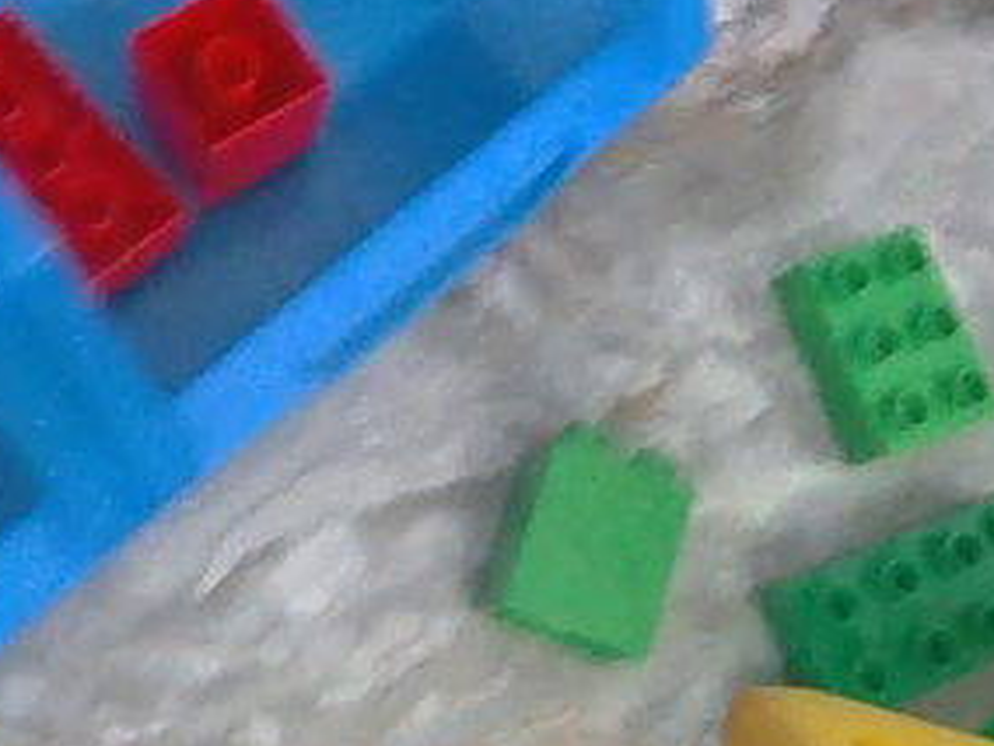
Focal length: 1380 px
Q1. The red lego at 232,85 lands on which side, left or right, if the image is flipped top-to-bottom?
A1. left

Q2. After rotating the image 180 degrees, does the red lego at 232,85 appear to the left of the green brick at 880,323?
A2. no

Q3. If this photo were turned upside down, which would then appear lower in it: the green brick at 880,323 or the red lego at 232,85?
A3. the red lego

